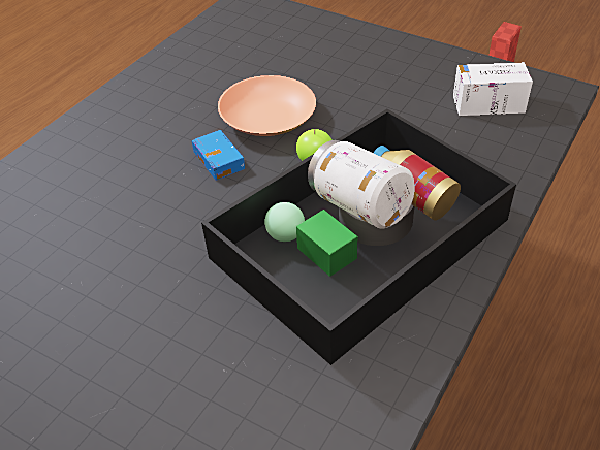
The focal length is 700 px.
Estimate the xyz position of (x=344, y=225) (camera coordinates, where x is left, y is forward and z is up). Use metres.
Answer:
(-0.067, 1.046, -0.001)

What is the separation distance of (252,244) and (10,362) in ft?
1.186

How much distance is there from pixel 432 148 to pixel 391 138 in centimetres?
9.0

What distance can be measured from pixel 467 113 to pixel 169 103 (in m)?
0.546

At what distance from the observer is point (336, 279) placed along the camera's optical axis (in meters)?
0.992

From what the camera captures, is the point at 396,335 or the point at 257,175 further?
the point at 257,175

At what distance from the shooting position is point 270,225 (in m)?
1.016

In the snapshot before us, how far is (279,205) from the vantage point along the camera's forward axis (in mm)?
1021

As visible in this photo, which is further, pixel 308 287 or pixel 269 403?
pixel 308 287

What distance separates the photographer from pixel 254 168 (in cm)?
117.3

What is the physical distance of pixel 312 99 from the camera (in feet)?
4.116

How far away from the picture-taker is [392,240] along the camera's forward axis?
1.032 metres

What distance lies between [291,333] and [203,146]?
1.313ft

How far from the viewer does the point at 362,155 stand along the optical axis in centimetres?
95.8

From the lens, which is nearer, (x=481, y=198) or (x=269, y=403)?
(x=269, y=403)

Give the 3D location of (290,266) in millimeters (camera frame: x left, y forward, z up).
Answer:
(13, 1012, -61)

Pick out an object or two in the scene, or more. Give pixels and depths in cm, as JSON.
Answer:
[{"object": "bowl", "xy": [266, 105], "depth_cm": 129.0}, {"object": "box", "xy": [218, 155], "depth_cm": 116.0}, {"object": "jar", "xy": [361, 183], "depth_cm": 92.6}]

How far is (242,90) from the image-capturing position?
1295 millimetres
